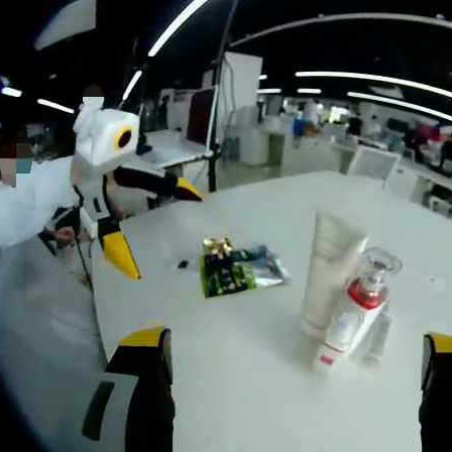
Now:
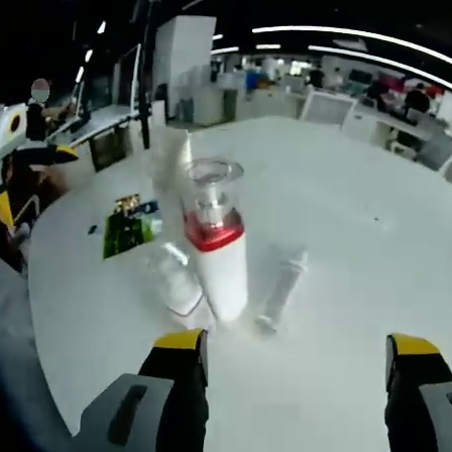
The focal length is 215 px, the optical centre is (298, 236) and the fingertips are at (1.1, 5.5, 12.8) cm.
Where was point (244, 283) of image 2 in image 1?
[366, 330]
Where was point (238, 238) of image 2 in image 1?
[382, 303]
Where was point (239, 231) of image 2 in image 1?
[383, 297]
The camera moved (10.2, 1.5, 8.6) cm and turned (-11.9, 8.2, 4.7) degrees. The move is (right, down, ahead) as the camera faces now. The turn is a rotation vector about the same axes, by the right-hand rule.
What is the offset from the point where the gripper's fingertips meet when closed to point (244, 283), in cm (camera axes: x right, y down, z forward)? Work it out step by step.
Match in image 1: (366, 330)
Lens distortion: too large to triangulate
Depth ≈ 18.3 cm
Right of the camera = (x - centre x) × depth / focal length = (244 - 298) × 18.3 / 215 = -4.6 cm
Down from the camera = (y - centre y) × depth / focal length = (283 - 236) × 18.3 / 215 = 4.0 cm
From the fingertips = (right, down, depth) - fingertips = (-4.6, 4.0, 18.3) - (1.1, 5.5, 12.8) = (-5.7, -1.5, 5.5) cm
Would closing now pinch that exact spot? no
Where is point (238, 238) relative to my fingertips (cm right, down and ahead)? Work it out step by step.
Match in image 1: (382, 303)
Lens distortion: too large to triangulate
Depth ≈ 14.3 cm
Right of the camera = (x - centre x) × depth / focal length = (238 - 298) × 14.3 / 215 = -4.0 cm
Down from the camera = (y - centre y) × depth / focal length = (238 - 236) × 14.3 / 215 = 0.1 cm
From the fingertips = (right, down, depth) - fingertips = (-4.0, 0.1, 14.3) - (1.1, 5.5, 12.8) = (-5.1, -5.4, 1.5) cm
Would closing now pinch that exact spot? no
